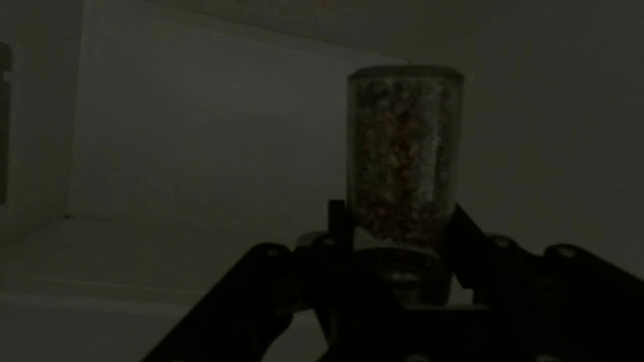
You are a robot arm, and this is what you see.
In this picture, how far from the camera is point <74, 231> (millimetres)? 351 mm
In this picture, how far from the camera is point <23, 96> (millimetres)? 292 mm
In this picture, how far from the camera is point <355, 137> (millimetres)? 138 mm
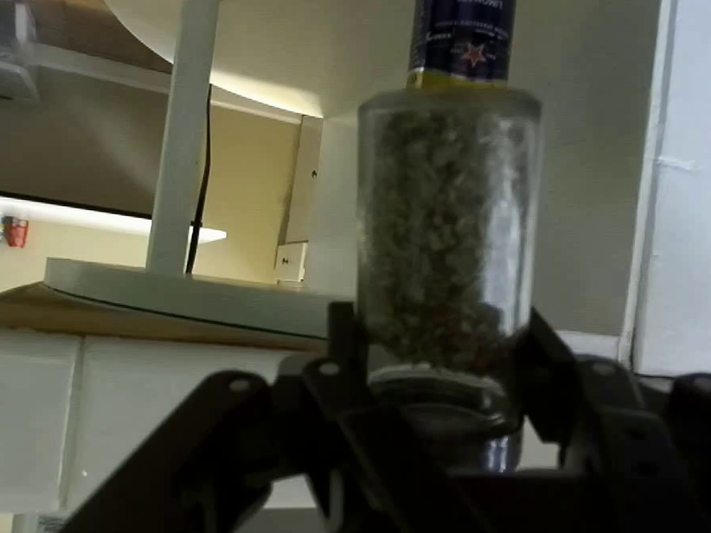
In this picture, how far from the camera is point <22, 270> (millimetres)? 2286 mm
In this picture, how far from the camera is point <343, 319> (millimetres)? 152 mm
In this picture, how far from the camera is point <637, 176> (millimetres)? 318 mm
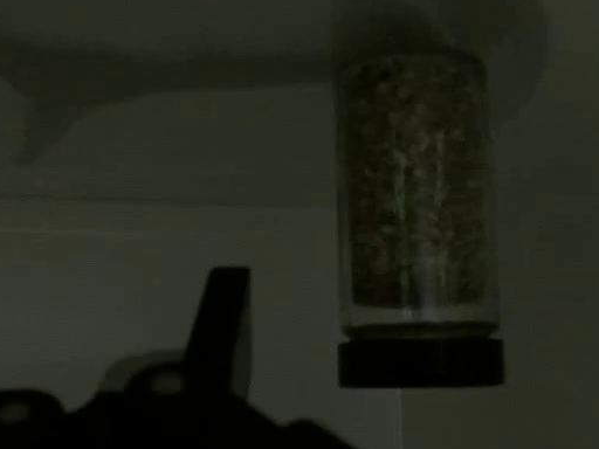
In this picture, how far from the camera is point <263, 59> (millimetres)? 240 mm
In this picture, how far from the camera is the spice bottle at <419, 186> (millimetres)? 218 mm
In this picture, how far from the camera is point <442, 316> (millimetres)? 214 mm
